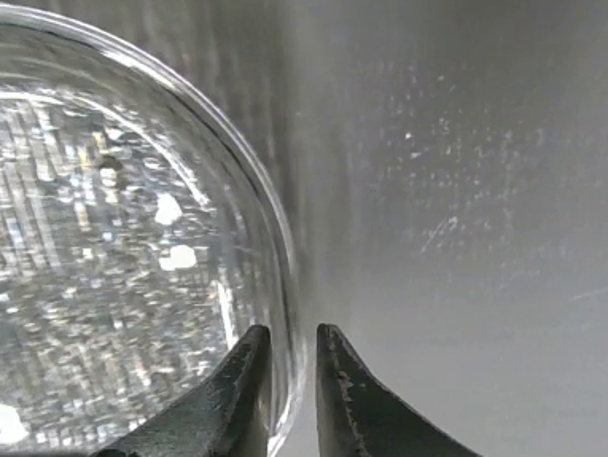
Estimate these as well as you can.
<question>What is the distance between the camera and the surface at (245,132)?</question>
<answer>15 cm</answer>
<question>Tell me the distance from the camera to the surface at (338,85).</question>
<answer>14 cm</answer>
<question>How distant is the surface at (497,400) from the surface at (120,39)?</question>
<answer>15 cm</answer>
